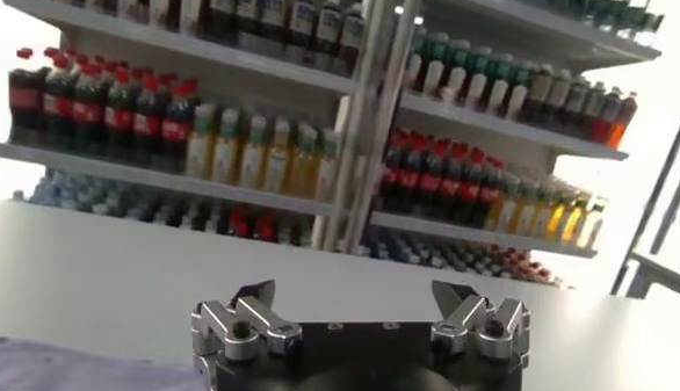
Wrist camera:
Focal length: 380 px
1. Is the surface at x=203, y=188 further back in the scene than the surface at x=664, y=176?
No
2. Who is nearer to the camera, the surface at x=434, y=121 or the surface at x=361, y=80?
The surface at x=361, y=80
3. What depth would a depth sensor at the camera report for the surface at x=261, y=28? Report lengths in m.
~1.02 metres
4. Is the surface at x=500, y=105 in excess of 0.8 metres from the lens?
Yes
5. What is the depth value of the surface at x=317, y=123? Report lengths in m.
~1.37 metres
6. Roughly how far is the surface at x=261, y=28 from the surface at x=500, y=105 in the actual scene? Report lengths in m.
~0.76 metres
